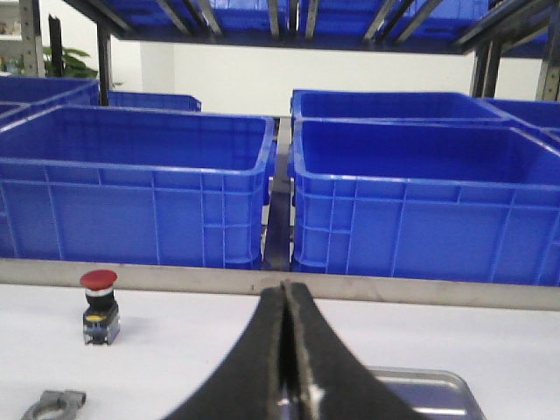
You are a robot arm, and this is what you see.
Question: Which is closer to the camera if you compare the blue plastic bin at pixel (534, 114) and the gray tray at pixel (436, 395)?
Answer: The gray tray

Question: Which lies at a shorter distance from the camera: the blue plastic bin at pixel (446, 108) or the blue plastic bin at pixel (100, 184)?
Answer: The blue plastic bin at pixel (100, 184)

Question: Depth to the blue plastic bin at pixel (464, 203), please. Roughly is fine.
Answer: 55 cm

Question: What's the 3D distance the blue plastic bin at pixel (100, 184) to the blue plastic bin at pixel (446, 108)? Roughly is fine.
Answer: 87 cm

